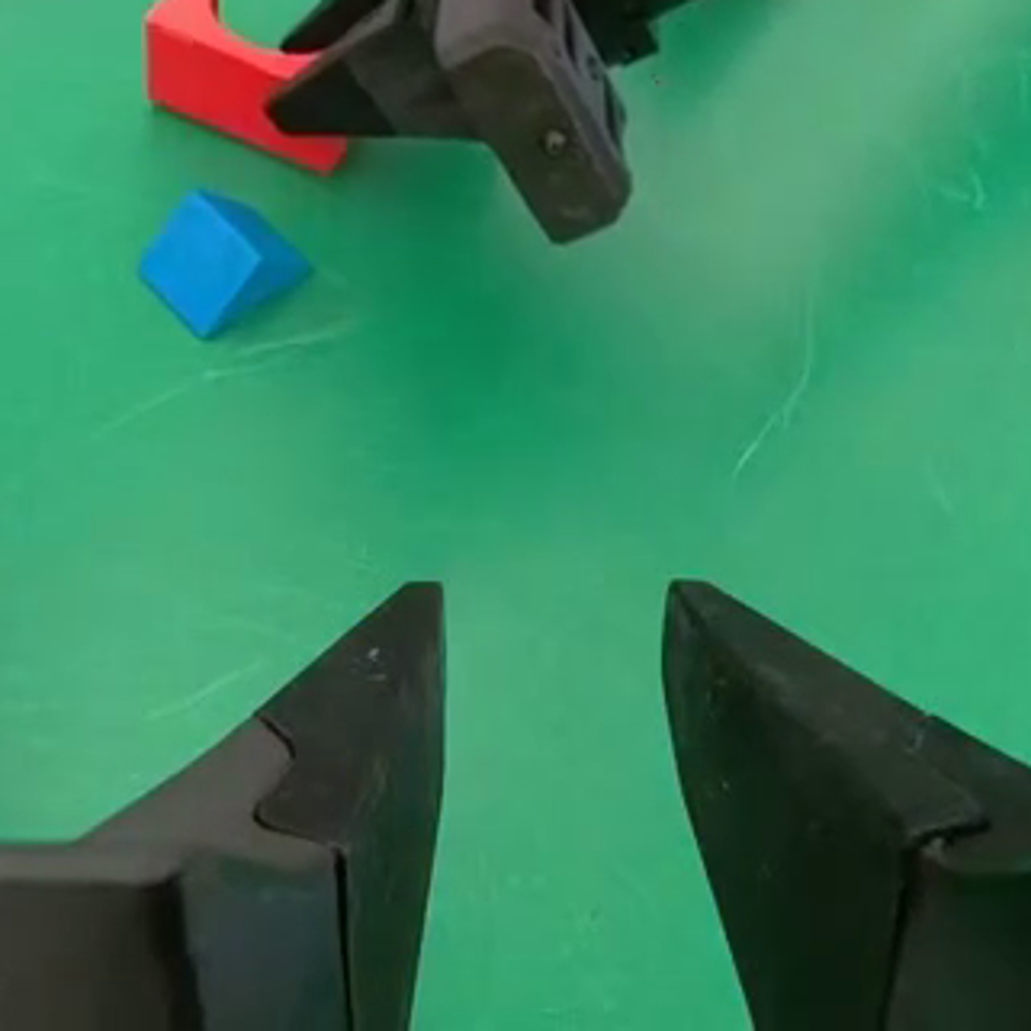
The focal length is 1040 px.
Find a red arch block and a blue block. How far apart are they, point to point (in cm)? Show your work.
Red arch block: at (210, 72), depth ≈ 29.8 cm
Blue block: at (226, 261), depth ≈ 27.7 cm
Difference in the image plane ≈ 6.0 cm
Depth difference = 29.8 - 27.7 = 2.1 cm
Distance = sqrt(difference in the image plane^2 + depth difference^2) = sqrt(6.0^2 + 2.1^2) = 6.4 cm
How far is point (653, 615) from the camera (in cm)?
27.0
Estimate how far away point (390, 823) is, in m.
0.071
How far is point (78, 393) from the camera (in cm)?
26.8
